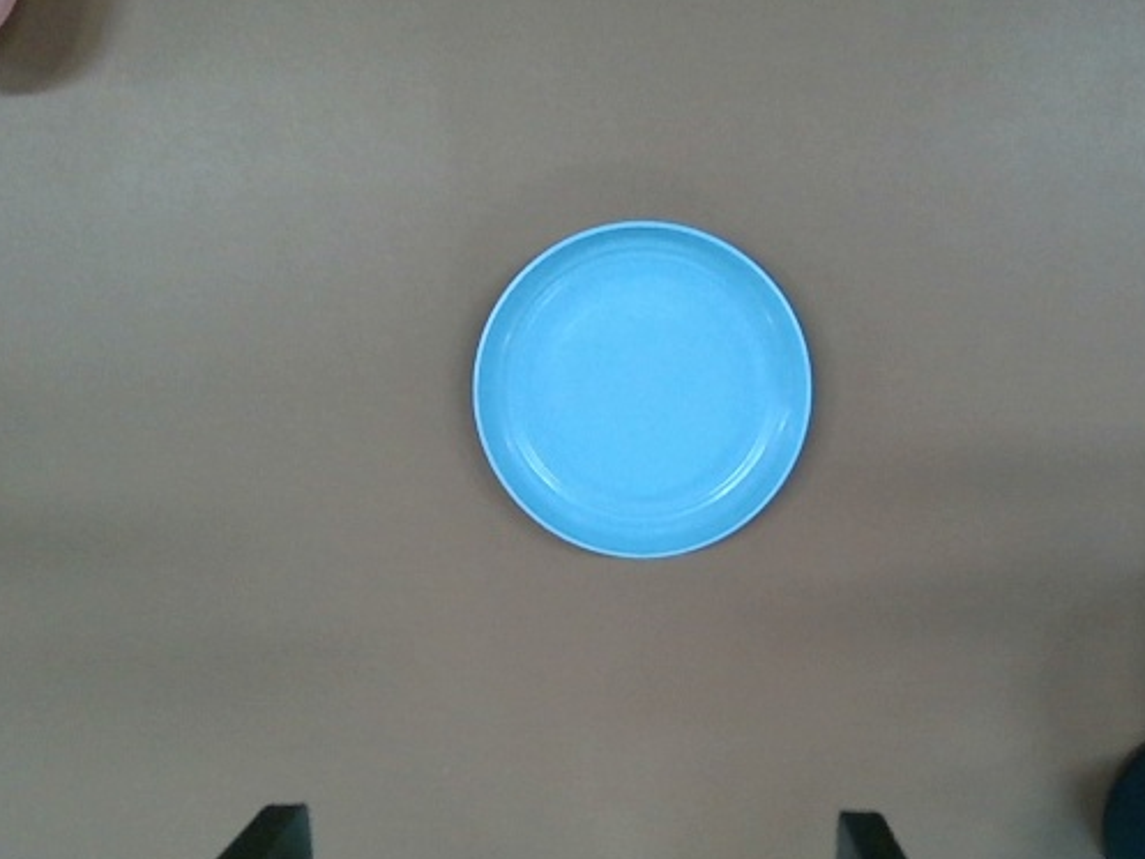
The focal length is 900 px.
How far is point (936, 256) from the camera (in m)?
0.524
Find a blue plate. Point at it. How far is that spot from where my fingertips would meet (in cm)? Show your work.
Where the fingertips would meet: pixel (582, 832), depth ≈ 16.4 cm
Blue plate: pixel (643, 360), depth ≈ 53.6 cm
Forward = object depth - fingertip depth = 53.6 - 16.4 = 37.2 cm
Right of the fingertips ≈ 1.2 cm
Down from the fingertips ≈ -14.8 cm
Distance = sqrt(forward^2 + right^2 + down^2) = sqrt(37.2^2 + 1.2^2 + (-14.8)^2) = 40.1 cm
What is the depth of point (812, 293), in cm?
53.0
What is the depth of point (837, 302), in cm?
53.2
